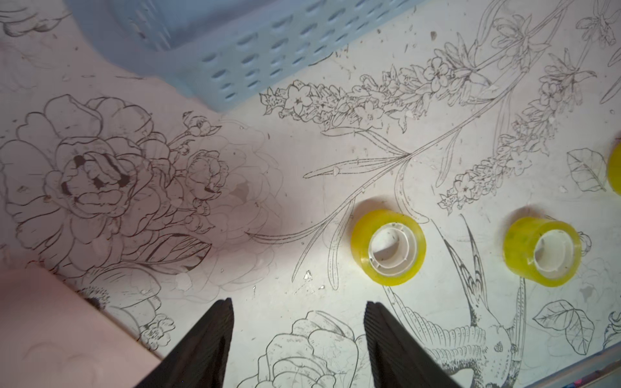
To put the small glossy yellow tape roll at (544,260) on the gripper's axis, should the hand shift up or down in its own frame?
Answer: down
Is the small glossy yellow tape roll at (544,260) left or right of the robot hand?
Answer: right
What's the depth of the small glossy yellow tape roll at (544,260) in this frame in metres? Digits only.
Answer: 0.176
